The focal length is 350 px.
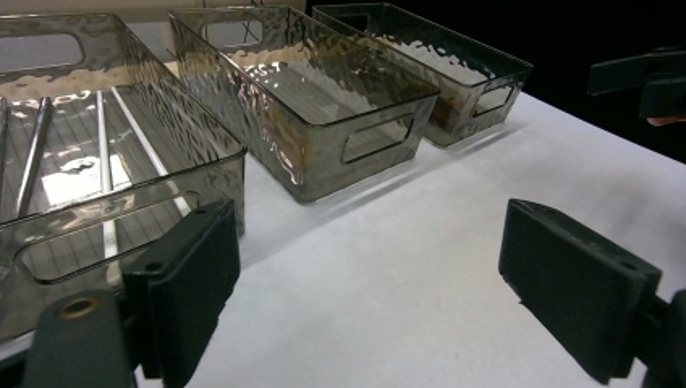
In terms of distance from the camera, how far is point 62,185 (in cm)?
26.3

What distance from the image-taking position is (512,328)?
234 mm

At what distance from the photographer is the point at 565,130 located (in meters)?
0.486

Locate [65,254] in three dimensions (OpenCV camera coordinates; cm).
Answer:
(-17.4, 3.8, 21.9)

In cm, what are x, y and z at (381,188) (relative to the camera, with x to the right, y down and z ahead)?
(3.6, -0.6, 32.6)

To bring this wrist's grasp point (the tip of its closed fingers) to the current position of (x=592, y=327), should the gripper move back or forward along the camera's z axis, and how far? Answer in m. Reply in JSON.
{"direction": "back", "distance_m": 0.045}

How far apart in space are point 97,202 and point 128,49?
242mm

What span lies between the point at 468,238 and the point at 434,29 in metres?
0.355

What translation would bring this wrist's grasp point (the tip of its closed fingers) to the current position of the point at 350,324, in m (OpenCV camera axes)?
(-0.005, 0.074, 0.105)

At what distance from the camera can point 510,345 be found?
8.88 inches

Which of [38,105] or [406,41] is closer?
[38,105]

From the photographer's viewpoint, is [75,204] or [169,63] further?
[169,63]

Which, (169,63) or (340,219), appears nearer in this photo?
(340,219)

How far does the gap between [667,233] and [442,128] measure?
0.242 meters

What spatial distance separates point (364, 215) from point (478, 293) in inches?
4.11

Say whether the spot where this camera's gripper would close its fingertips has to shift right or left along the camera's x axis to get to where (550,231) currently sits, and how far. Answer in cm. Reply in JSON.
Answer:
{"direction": "right", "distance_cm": 3.7}

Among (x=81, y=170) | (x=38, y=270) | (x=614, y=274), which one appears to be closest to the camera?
(x=614, y=274)

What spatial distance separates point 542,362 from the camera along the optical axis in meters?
0.220

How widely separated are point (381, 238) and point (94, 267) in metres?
0.187

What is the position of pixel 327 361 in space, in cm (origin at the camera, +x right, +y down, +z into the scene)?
(-0.9, 9.5, 19.9)

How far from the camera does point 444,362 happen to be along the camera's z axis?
0.210 m

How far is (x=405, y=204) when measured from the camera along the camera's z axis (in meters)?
0.313

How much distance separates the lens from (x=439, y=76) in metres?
0.361

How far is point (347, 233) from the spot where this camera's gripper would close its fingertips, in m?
0.165

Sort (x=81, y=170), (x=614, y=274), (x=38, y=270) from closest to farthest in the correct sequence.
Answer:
(x=614, y=274) → (x=38, y=270) → (x=81, y=170)

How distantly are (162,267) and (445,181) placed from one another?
1.047ft

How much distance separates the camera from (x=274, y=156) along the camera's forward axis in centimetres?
29.5
